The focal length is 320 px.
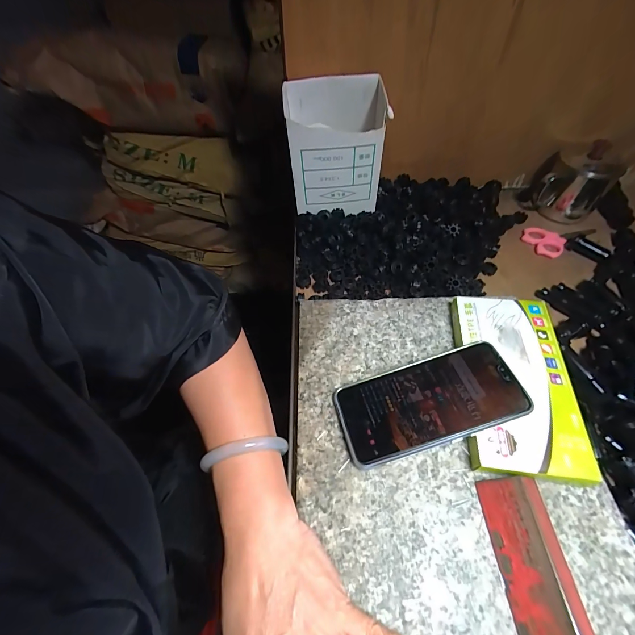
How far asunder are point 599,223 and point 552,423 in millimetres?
397

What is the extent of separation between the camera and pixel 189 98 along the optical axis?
739mm

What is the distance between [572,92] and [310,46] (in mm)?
365

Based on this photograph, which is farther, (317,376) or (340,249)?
(340,249)

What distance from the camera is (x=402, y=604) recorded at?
0.748 feet

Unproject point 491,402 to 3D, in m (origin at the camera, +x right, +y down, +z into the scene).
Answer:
(0.149, 0.073, 0.277)

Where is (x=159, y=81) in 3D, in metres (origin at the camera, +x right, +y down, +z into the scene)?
(-0.335, -0.500, 0.684)

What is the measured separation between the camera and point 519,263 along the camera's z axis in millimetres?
447

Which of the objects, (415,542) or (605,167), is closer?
(415,542)

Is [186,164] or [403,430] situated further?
[186,164]

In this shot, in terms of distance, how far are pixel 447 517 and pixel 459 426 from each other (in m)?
0.071

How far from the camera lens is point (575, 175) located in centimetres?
46.0

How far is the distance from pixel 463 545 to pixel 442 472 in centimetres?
5.1

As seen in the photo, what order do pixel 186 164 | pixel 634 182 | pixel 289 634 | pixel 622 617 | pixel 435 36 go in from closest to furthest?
pixel 289 634, pixel 622 617, pixel 435 36, pixel 634 182, pixel 186 164

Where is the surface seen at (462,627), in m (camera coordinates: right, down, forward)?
(0.099, 0.212, 0.221)

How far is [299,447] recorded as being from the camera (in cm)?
28.9

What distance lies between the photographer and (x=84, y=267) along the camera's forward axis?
0.212m

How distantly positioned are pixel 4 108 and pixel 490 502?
1.658m

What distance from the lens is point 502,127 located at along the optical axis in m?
0.473

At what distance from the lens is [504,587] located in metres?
0.233

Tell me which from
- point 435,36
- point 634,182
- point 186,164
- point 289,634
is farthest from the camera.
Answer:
point 186,164

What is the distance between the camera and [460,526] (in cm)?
25.4

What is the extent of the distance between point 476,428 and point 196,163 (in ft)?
3.118
